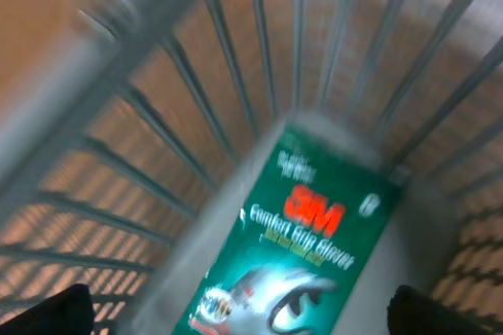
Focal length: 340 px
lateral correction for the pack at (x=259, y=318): right
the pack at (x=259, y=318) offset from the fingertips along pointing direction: 0.167 m
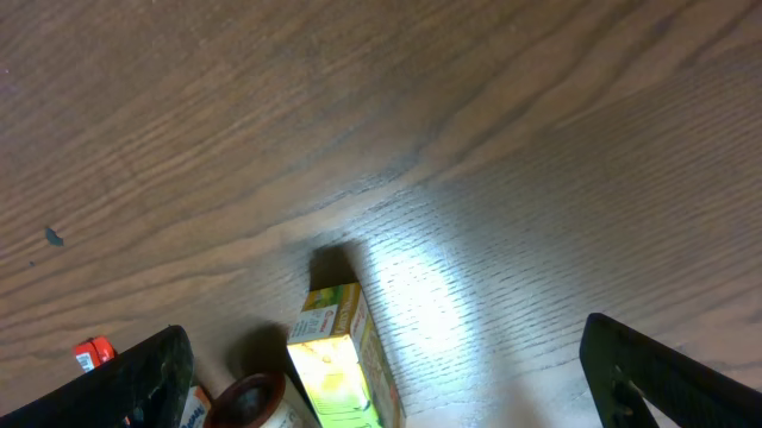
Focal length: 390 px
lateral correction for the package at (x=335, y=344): left
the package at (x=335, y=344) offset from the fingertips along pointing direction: 0.093 m
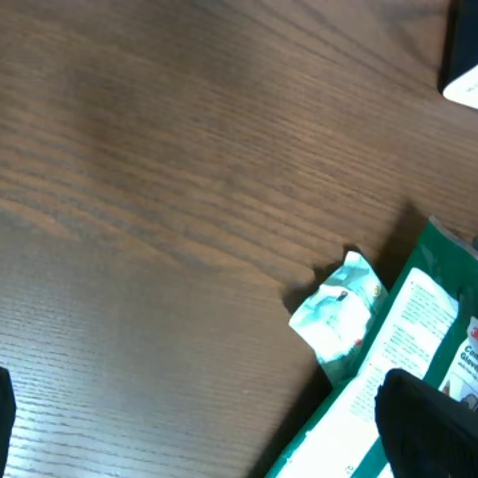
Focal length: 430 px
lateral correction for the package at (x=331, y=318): right
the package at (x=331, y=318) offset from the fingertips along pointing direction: 0.192 m
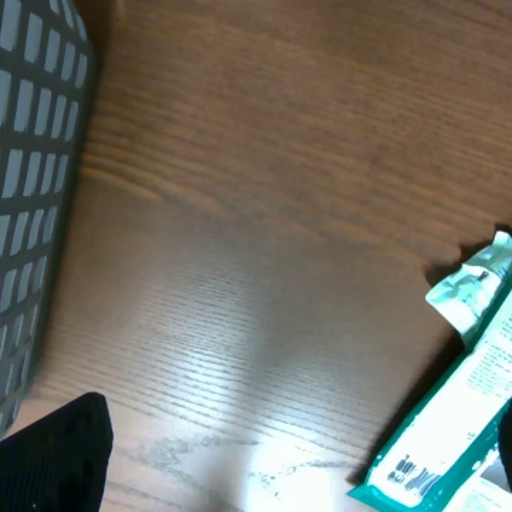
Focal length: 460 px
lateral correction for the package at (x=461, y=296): right
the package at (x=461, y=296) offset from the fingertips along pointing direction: 0.236 m
